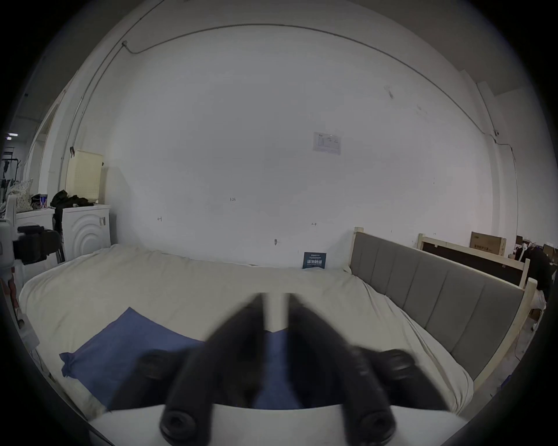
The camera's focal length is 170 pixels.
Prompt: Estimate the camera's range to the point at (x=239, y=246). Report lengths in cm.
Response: 119.8

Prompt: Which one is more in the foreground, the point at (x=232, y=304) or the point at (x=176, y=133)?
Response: point at (x=232, y=304)

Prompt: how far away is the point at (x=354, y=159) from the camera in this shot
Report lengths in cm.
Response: 118.0

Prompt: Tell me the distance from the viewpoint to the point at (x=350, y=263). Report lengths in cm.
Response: 115.0

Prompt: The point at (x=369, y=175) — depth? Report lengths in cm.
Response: 119.8

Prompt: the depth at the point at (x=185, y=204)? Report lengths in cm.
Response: 114.8

